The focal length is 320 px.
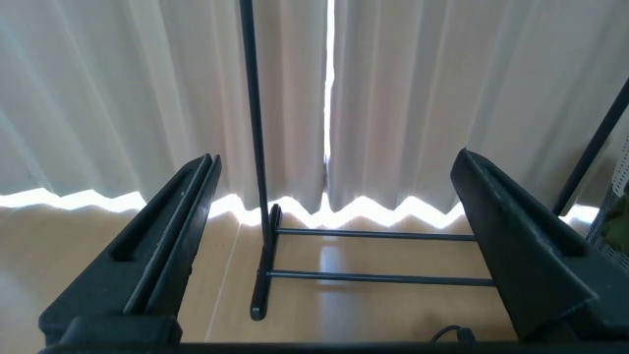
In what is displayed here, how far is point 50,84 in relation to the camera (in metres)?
0.87

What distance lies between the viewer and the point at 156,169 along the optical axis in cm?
105.3

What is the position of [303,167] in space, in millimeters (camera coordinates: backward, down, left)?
(-1006, -27, 25)

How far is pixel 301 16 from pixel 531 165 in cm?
79.2

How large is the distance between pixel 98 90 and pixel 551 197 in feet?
4.61

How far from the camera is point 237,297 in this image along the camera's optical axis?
0.85m

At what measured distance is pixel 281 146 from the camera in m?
0.99

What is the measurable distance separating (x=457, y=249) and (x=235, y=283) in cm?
66.7

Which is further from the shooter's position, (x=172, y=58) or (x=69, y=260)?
(x=69, y=260)

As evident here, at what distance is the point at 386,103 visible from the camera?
86.5cm

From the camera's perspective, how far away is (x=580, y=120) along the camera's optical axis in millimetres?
866

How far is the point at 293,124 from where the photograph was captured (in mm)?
936

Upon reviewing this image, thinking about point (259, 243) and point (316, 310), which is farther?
point (259, 243)

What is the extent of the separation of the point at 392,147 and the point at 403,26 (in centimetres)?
33.1

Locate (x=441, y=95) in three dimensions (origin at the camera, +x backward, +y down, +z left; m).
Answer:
(-0.846, -0.212, -0.346)

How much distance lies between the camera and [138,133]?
96.5 cm

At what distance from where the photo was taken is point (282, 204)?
1113 mm

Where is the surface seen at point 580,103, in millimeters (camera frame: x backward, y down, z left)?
(-836, -190, -710)

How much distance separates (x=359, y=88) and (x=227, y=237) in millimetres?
600

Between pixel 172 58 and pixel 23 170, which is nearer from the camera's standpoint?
pixel 172 58

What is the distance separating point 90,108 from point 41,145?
0.26 m
